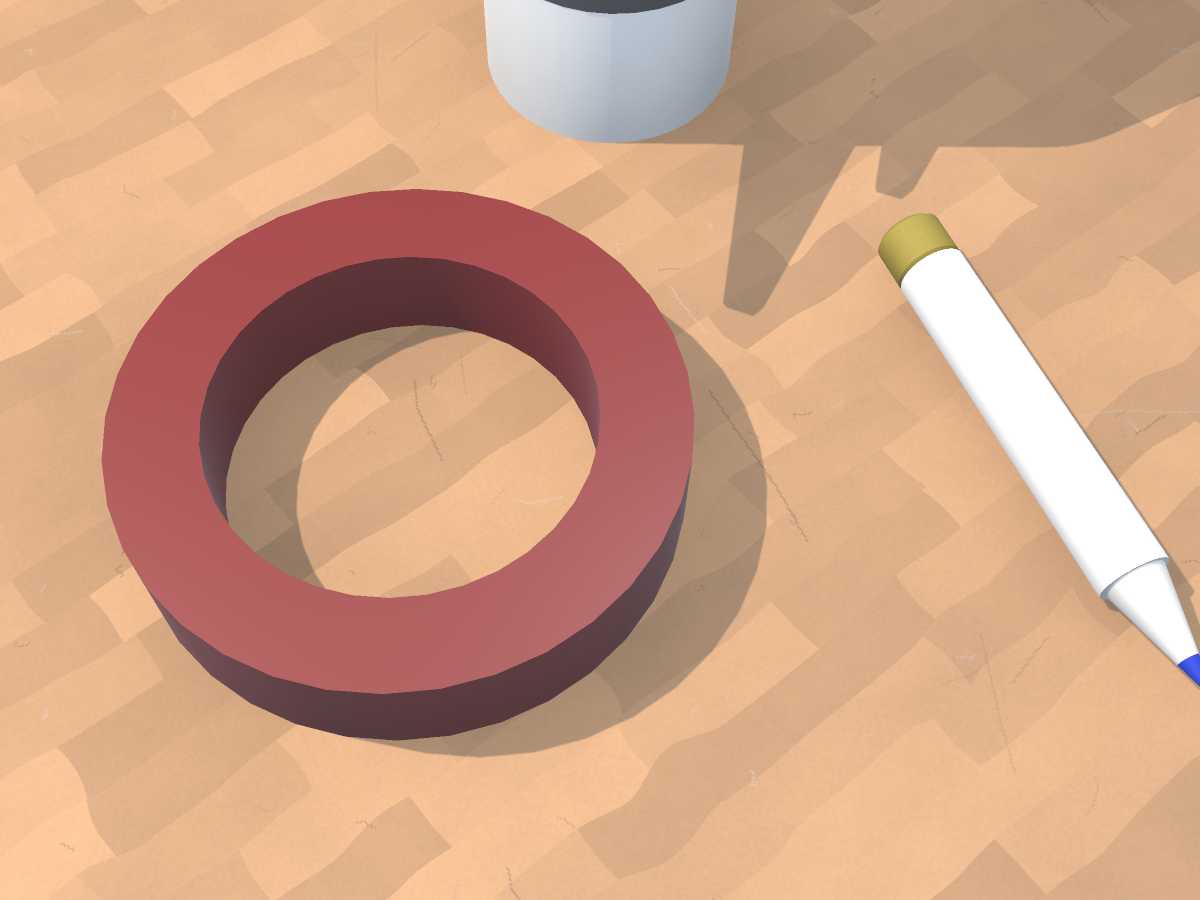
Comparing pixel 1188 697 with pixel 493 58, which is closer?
pixel 1188 697

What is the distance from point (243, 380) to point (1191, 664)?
0.629ft

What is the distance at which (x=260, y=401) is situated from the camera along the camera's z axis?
30.3 cm

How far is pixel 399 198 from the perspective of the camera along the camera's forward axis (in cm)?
30.1

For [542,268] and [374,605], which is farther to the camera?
[542,268]

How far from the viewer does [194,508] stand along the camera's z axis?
26.3 centimetres

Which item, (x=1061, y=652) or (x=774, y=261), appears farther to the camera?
(x=774, y=261)

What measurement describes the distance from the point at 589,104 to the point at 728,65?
0.043 metres

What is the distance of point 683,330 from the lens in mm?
314

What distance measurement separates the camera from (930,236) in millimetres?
310

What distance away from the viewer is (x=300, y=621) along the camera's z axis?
25.2 cm

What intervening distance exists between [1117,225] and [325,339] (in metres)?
0.182

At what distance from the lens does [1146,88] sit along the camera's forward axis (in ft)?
1.159

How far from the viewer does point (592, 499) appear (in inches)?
10.45

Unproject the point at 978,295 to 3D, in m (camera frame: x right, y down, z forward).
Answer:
(0.080, -0.032, 0.302)

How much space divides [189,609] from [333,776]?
1.60 inches

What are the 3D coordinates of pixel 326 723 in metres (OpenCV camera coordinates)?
(-0.050, 0.050, 0.262)
